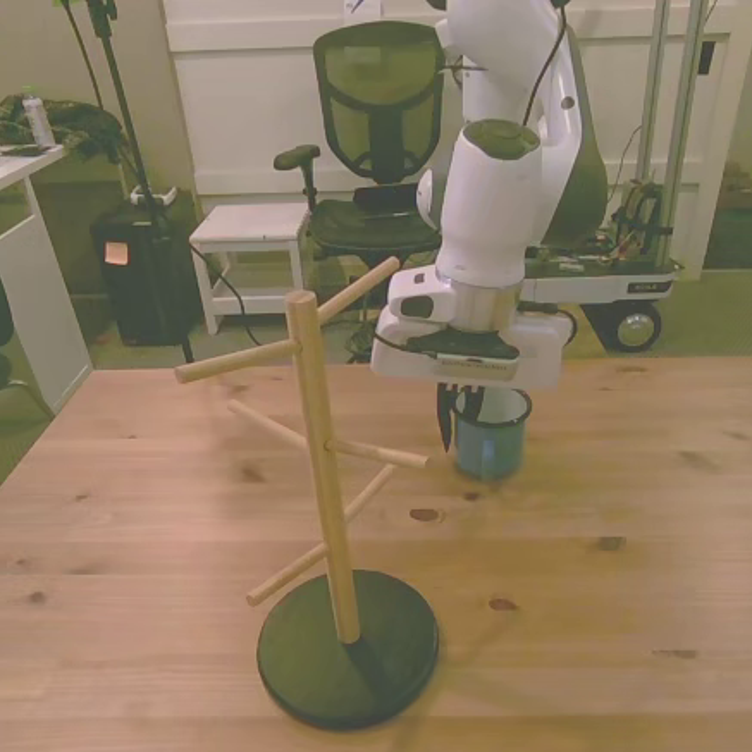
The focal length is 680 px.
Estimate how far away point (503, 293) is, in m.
0.635
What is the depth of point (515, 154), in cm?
56.9
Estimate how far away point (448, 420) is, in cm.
75.6
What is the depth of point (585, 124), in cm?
69.3
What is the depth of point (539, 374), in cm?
70.9
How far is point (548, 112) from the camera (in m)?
0.736
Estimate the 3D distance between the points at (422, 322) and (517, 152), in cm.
18.0
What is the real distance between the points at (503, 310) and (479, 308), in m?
0.026
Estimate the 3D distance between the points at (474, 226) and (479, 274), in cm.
4.5
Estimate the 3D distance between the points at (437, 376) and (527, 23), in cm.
38.0
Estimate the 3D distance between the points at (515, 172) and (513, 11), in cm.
25.4
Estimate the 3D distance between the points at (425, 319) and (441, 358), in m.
0.058
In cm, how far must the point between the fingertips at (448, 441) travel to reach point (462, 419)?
4.4
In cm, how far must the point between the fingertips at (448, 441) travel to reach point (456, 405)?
6.0
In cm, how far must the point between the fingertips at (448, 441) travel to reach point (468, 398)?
7.2
